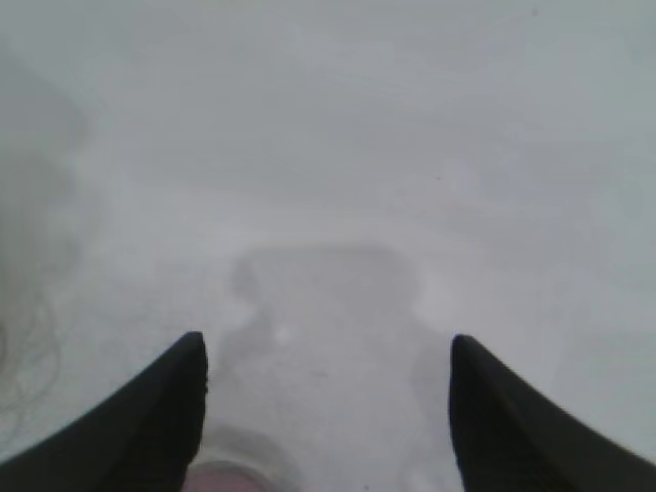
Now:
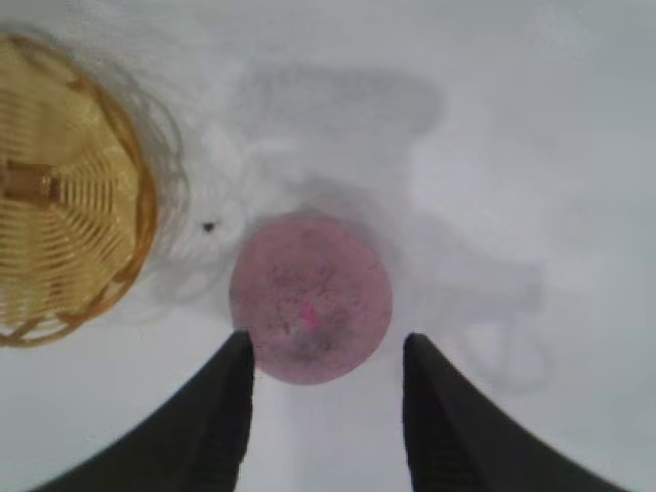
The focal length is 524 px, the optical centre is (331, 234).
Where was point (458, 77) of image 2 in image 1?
[344, 326]
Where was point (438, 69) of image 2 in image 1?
[326, 320]
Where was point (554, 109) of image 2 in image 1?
[429, 348]
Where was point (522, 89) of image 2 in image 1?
[400, 333]
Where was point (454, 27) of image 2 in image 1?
[337, 285]
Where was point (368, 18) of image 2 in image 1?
[265, 283]
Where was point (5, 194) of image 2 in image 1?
out of view
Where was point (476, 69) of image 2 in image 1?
[358, 318]
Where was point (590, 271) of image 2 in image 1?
out of view
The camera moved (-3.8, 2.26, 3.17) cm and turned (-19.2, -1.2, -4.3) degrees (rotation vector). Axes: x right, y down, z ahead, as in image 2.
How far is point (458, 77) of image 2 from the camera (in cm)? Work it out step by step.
In image 1: (344, 326)
Lens distortion: small
With the camera's turn undone = (344, 326) rotated by (19.2, 1.2, 4.3) degrees = (355, 150)
Shift in x = 355 - 458 = -103 px
Pixels from centre = 355 - 331 = 24 px
Depth = (focal length × move right - pixels from centre × move ahead) / shift = (524 × (-3.8) - 24 × 3.17) / (-103) = (-1991.2 - 76.08) / (-103) = -2067.28 / (-103) = 20.1 cm
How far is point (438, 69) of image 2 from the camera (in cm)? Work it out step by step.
In image 1: (326, 320)
Lens distortion: small
With the camera's turn undone = (326, 320) rotated by (19.2, 1.2, 4.3) degrees = (337, 143)
Shift in x = 337 - 438 = -101 px
Pixels from centre = 337 - 331 = 6 px
Depth = (focal length × move right - pixels from centre × move ahead) / shift = (524 × (-3.8) - 6 × 3.17) / (-101) = (-1991.2 - 19.02) / (-101) = -2010.22 / (-101) = 19.9 cm
